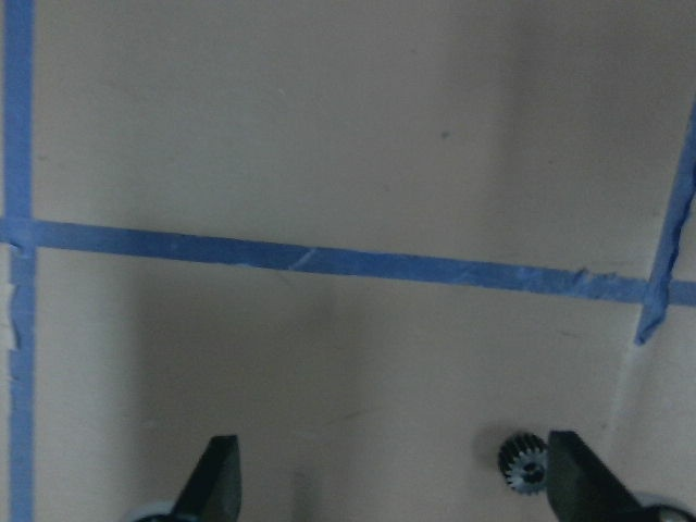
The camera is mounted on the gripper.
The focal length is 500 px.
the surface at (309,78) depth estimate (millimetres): 172
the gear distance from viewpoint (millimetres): 201
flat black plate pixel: Not in frame.
